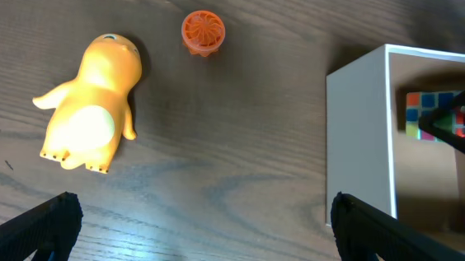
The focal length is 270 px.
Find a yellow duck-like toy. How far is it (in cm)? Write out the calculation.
Location: (94, 104)
Edge pixels: (79, 166), (91, 43)
Size in the image = sqrt((91 - 79)^2 + (166 - 43)^2) = 124 px
True size ≈ 11.8 cm
Depth = focal length * true size / size in the image = 270 * 11.8 / 124 = 25.7 cm
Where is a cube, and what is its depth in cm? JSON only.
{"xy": [425, 109], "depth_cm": 30.9}
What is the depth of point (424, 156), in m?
0.346
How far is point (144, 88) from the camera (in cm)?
31.7
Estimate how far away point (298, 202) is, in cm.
31.6
